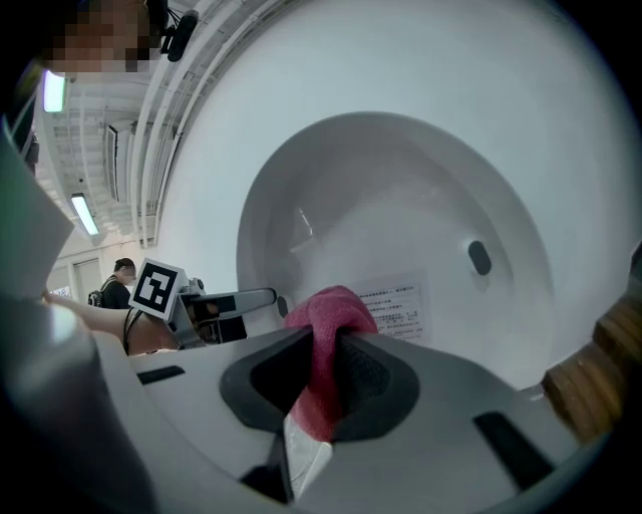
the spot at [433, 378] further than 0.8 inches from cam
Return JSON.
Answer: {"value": true}
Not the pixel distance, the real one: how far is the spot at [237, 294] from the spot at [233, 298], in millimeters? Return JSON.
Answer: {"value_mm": 7}
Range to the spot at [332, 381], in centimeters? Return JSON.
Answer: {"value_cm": 8.7}
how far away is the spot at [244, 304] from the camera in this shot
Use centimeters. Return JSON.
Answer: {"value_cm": 18.6}
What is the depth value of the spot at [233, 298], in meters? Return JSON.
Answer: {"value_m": 0.178}
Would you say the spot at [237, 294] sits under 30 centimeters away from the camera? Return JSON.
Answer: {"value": true}
